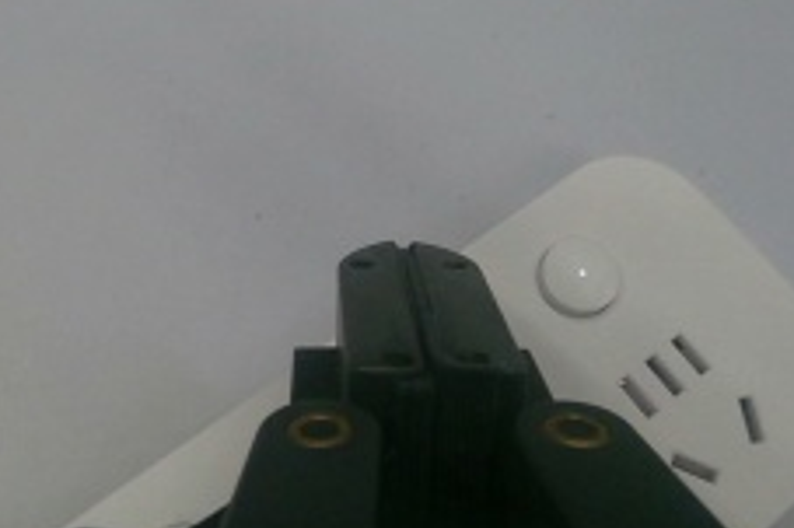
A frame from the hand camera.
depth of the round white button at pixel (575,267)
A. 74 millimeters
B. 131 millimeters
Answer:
B.
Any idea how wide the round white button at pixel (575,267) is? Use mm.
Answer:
14 millimeters.
